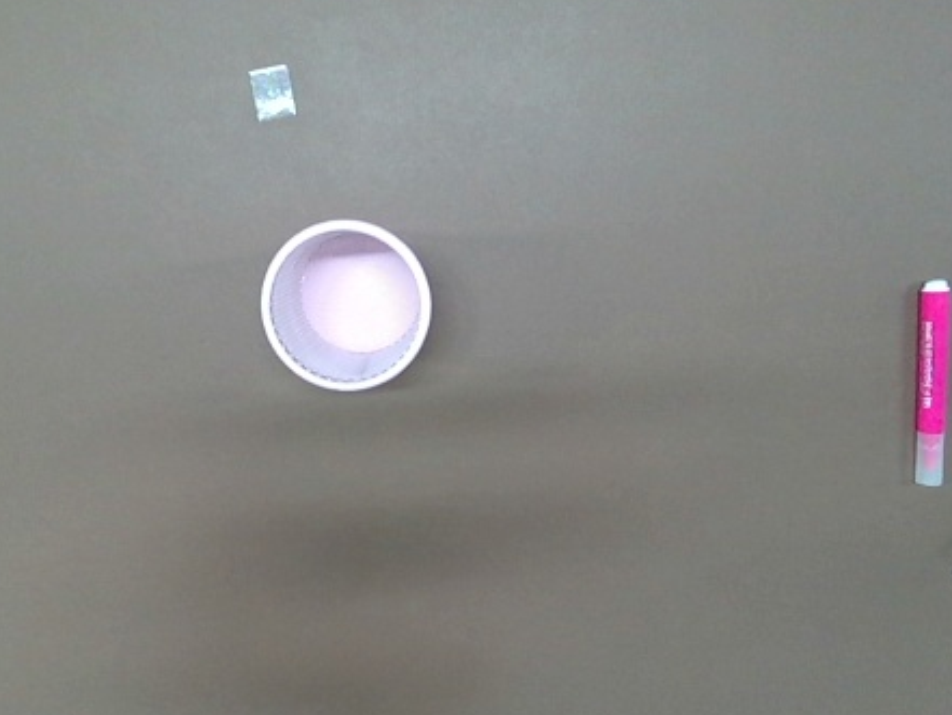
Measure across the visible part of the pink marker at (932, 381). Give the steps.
True size ≈ 13.4 cm
Edge pixels: (929, 485), (936, 280)
Apparent size = √((936 − 929)² + (485 − 280)²) = 205 px
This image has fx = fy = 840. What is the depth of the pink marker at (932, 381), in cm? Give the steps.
Distance from the camera = focal length × true size ÷ apparent size = 840 × 13.4 ÷ 205 = 54.9 cm
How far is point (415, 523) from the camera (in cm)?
57.1
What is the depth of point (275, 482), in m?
0.569
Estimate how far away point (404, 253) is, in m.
0.437
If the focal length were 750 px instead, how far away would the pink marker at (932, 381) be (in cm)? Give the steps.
Distance from the camera = focal length × true size ÷ apparent size = 750 × 13.4 ÷ 205 = 49.0 cm
